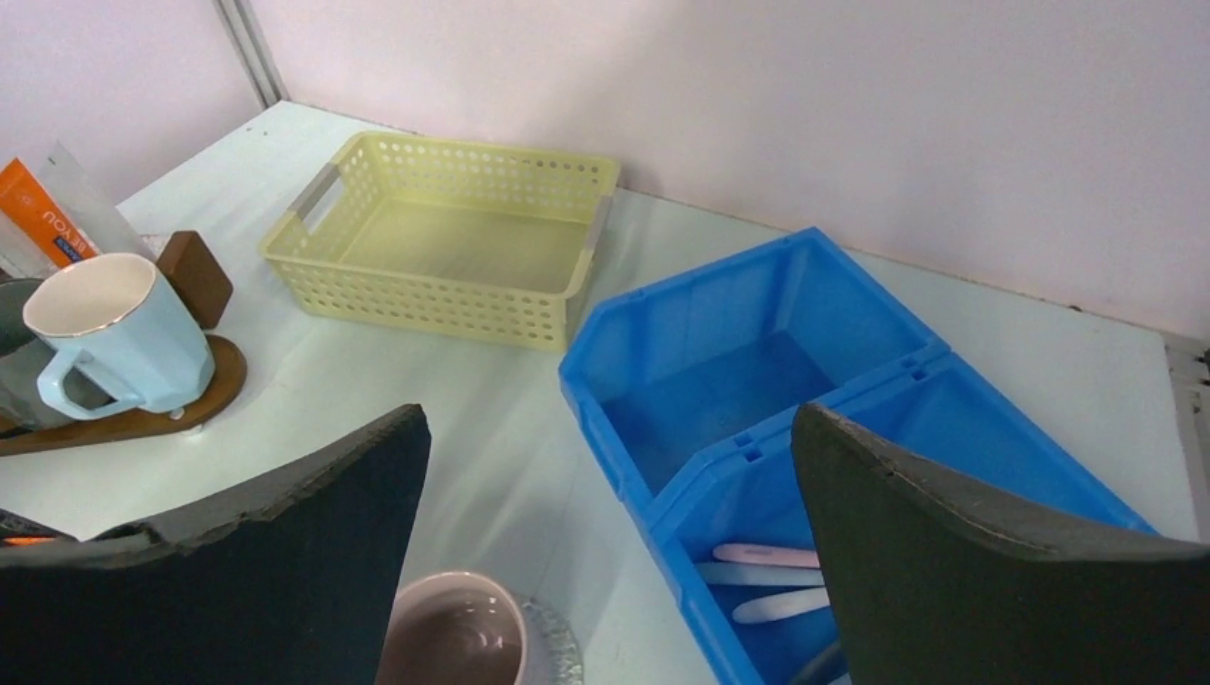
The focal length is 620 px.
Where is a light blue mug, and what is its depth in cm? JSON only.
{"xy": [127, 334], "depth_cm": 42.0}
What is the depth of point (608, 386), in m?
0.509
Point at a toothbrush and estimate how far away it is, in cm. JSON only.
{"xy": [775, 607], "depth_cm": 40.5}
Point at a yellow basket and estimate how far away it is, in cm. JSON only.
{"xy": [434, 236], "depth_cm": 66.8}
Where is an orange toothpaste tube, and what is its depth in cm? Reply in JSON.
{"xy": [36, 217], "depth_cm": 50.6}
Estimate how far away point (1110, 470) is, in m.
0.473
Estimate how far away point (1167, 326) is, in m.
0.583
